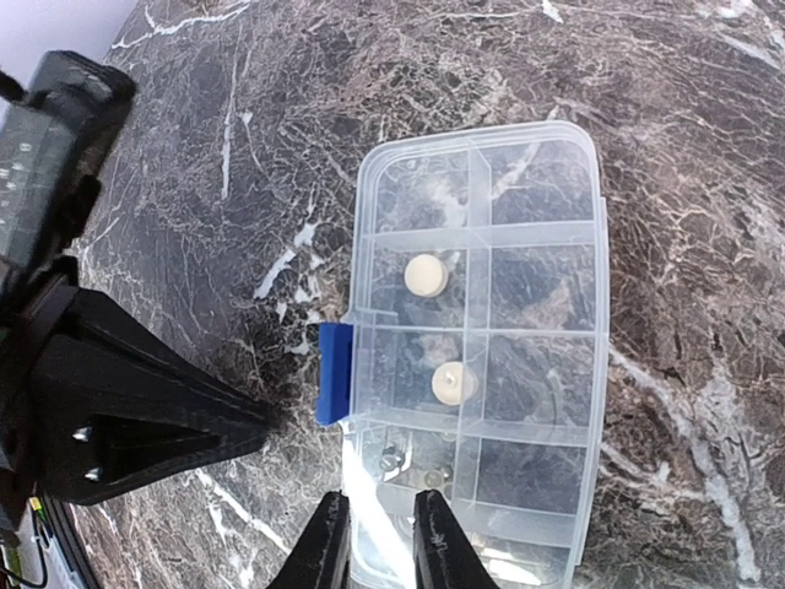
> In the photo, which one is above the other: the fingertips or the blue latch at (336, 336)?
The blue latch at (336, 336) appears above the fingertips in the photo.
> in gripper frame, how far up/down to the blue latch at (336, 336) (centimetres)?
You'd move 3.1 cm up.
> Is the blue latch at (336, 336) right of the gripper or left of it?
Left for the blue latch at (336, 336).
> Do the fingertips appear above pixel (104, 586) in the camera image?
Yes.
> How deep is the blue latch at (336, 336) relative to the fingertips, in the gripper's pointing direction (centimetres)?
The blue latch at (336, 336): 3.1 cm.
